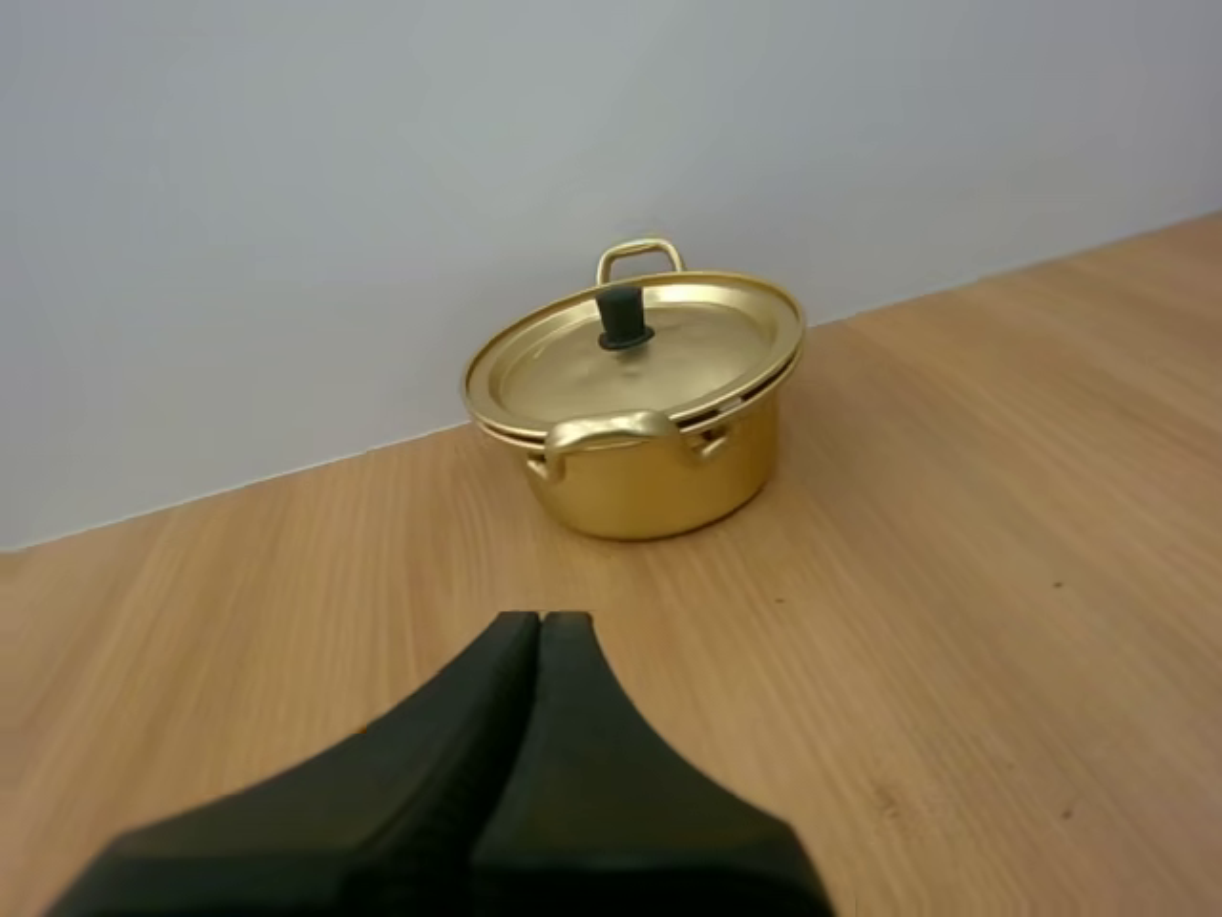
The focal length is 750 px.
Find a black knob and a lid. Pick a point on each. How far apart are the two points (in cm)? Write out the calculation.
Black knob: pixel (621, 304), depth ≈ 34.8 cm
Lid: pixel (680, 344), depth ≈ 35.1 cm
Offset in the image plane ≈ 3.3 cm
Depth offset = 35.1 − 34.8 = 0.3 cm
Total distance = √(offset in the image plane² + depth offset²) = √(3.3² + 0.3²) = 3.3 cm
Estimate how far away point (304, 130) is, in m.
0.39
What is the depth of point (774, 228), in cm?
47.3
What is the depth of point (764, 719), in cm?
26.0
